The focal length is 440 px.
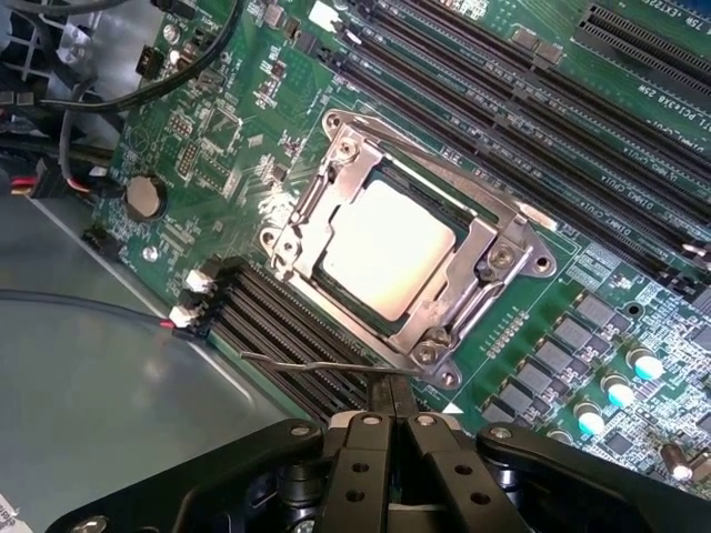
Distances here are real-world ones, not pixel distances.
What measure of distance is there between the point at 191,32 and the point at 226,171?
6.1 cm

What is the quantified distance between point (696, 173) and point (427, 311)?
0.093 m

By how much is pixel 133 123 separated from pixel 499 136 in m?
0.169

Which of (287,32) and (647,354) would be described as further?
(287,32)

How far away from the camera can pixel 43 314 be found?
17.5 cm

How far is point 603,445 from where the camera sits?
0.505 feet

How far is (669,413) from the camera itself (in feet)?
0.475

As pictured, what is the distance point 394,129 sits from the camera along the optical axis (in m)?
0.161

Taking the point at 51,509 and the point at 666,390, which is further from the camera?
the point at 666,390

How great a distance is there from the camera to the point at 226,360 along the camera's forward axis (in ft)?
0.679

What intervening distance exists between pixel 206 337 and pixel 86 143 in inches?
5.30

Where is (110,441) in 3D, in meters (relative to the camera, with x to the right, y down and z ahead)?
(-0.083, 0.058, 0.148)

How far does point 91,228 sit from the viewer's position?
0.727 ft

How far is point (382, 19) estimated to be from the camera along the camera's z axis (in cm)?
15.4

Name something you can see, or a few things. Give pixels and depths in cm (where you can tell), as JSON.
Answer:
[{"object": "thin wire lever", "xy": [317, 365]}, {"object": "cpu", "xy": [388, 247], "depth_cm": 16.3}]

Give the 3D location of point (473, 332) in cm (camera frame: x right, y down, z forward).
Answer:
(4.5, 2.3, 16.4)

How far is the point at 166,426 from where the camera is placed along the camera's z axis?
0.539 ft

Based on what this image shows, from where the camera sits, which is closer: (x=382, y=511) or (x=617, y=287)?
(x=382, y=511)
